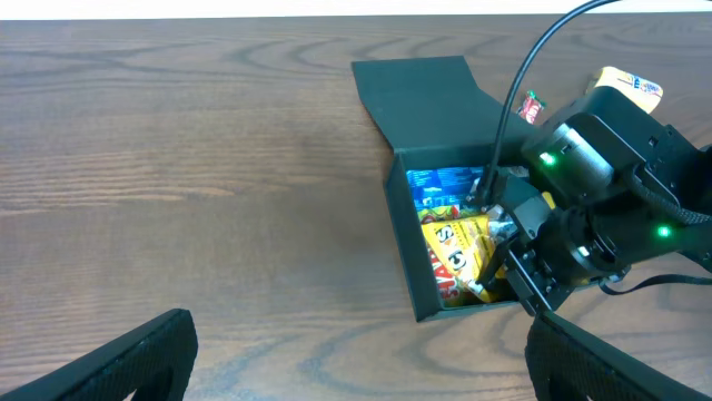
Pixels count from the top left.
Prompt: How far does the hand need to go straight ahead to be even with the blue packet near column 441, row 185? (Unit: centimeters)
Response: around 33.7 centimeters

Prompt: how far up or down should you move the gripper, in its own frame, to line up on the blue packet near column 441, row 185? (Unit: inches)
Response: down by 4.2 inches

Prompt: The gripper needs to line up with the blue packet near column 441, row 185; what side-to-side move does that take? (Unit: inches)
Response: right by 4.0 inches

